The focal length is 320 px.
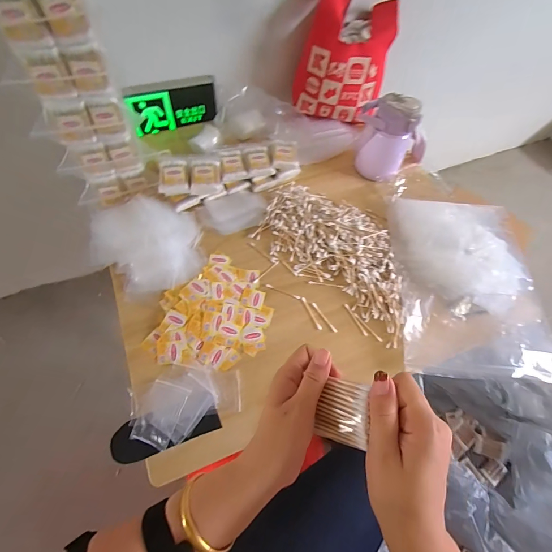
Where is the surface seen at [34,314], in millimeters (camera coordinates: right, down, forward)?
(-779, 126, 1037)

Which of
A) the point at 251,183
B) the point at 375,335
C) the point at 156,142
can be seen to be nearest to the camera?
the point at 375,335

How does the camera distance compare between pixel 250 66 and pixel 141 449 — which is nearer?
pixel 141 449

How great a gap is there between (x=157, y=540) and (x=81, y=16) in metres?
0.647

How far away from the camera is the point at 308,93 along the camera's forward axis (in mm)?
799

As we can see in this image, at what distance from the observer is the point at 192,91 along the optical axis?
784 mm

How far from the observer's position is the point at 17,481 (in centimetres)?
92.5

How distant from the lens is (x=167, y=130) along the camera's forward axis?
82.2 cm

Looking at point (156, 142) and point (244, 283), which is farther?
point (156, 142)

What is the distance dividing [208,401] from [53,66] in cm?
57.2

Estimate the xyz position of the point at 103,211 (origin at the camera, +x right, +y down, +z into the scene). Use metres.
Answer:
(-0.354, -0.131, 0.661)

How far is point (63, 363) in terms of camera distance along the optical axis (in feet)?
3.266

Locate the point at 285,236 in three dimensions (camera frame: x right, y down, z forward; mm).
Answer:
(20, -82, 670)

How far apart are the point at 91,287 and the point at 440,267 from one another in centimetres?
107.9

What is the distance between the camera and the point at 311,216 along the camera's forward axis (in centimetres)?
67.5

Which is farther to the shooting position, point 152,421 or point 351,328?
point 351,328

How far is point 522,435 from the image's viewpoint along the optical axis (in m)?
0.861

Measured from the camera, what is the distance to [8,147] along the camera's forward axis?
67.9 cm

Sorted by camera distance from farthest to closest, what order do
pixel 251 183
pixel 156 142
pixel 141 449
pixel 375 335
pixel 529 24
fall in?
pixel 529 24, pixel 156 142, pixel 251 183, pixel 375 335, pixel 141 449

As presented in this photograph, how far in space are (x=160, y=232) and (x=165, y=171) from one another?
0.409 ft

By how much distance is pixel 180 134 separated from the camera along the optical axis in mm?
832

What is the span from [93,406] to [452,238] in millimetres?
1172

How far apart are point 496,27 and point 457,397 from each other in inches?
66.25
